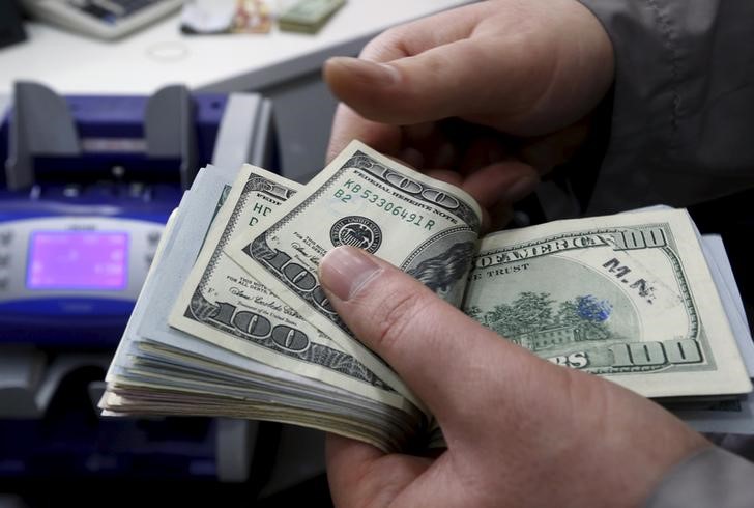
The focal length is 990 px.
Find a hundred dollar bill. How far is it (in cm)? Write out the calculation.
Pixel: (612, 303)
Opposite edges: (475, 257), (734, 342)
Span in pixels = √((734 − 475)² + (342 − 257)²) = 273 px
Physical span ≈ 8.8 cm
Distance = focal length × physical span ÷ span in pixels = 990 × 8.8 ÷ 273 = 31.9 cm
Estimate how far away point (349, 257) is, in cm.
28.8
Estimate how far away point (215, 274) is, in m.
0.306
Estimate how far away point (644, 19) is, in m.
0.376
